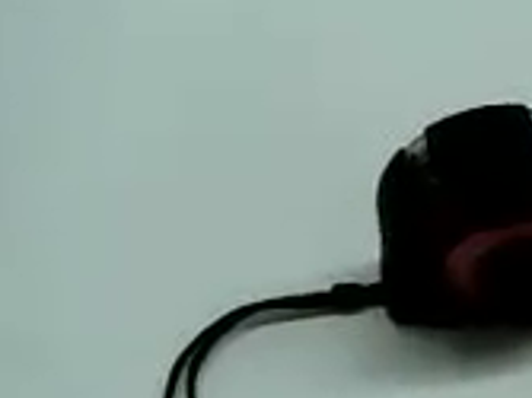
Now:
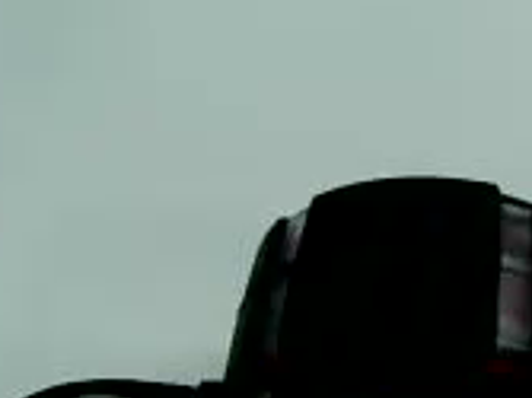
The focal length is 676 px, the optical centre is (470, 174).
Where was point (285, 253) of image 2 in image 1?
[416, 163]
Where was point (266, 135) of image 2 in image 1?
[310, 128]
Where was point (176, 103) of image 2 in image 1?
[234, 117]
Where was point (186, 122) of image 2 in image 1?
[247, 128]
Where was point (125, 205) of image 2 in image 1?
[225, 191]
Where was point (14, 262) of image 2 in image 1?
[148, 247]
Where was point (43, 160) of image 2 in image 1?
[142, 173]
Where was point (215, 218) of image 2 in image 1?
[296, 187]
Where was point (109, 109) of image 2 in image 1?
[182, 129]
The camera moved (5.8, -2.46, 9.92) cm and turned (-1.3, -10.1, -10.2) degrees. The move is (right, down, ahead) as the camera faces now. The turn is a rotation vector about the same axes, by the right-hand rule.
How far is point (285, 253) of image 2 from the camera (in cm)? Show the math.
Match in image 1: (416, 163)
Lens distortion: too large to triangulate
Depth by eye ≈ 12.7 cm
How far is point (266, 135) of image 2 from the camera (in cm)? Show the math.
Match in image 1: (310, 128)
Lens distortion: too large to triangulate
Depth by eye ≈ 23.2 cm
